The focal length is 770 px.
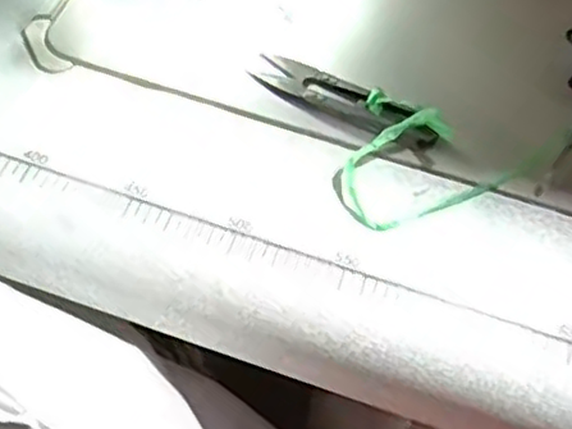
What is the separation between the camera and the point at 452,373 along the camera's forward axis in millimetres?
321

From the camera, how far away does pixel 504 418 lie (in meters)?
0.32

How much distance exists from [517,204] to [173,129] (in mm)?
167

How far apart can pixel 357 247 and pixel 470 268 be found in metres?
0.05

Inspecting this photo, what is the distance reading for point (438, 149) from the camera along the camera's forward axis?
0.38 m

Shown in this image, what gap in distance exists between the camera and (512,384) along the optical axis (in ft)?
1.05

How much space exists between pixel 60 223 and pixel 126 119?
64 millimetres

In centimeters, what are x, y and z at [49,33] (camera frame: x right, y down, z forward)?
(-12.2, -9.3, 39.2)

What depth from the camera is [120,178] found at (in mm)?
348

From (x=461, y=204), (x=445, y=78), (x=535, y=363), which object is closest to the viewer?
(x=535, y=363)

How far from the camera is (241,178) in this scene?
1.170 ft

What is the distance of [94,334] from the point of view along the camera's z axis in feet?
1.09

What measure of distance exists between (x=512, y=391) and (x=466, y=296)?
43 millimetres

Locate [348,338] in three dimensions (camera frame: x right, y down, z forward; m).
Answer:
(0.026, 0.052, 0.325)

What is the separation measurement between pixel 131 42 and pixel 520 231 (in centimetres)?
21.5

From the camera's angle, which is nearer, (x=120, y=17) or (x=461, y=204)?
(x=461, y=204)

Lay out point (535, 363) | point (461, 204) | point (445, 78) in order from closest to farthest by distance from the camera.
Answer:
point (535, 363) → point (461, 204) → point (445, 78)

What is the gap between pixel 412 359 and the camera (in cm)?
32.2

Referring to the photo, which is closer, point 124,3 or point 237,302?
point 237,302

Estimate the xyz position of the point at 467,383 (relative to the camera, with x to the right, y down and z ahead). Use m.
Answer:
(0.075, 0.070, 0.321)

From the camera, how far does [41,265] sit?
13.22 inches

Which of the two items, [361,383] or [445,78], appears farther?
[445,78]
